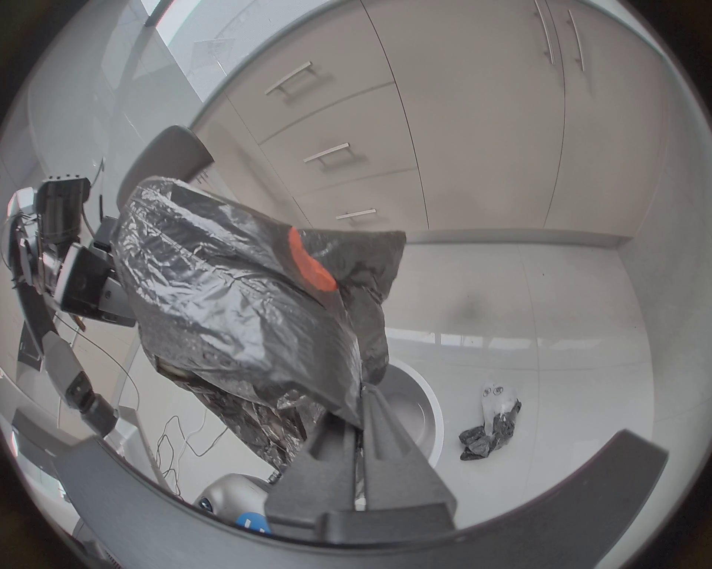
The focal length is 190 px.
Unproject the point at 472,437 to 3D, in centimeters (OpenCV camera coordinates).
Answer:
(25.3, 32.8, 30.7)

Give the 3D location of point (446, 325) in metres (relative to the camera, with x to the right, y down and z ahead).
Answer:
(0.264, 0.117, 0.527)

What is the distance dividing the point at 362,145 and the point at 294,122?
20.4cm

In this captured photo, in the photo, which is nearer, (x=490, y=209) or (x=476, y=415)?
(x=476, y=415)

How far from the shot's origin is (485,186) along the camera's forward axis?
422mm

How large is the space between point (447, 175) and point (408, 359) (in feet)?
1.692

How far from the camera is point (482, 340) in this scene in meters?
0.459

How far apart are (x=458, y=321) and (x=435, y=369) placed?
0.509ft

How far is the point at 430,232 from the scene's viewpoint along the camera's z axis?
690 millimetres

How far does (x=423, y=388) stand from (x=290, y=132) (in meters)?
0.686

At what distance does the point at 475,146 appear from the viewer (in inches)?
13.79

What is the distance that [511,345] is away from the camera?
41.6 cm

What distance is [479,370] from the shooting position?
16.51 inches

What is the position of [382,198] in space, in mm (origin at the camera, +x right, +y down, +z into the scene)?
(82, -274, 570)

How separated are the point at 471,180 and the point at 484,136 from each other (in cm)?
12.5

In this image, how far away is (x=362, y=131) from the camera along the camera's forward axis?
41.1 centimetres

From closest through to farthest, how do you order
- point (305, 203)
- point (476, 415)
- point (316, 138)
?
point (476, 415)
point (316, 138)
point (305, 203)

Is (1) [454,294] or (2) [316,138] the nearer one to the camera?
(2) [316,138]

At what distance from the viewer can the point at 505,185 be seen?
394 millimetres

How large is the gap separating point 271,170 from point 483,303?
2.704ft

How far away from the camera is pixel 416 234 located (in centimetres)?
72.4

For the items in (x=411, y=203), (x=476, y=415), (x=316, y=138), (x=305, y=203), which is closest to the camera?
(x=476, y=415)

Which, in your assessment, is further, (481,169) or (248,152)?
(248,152)
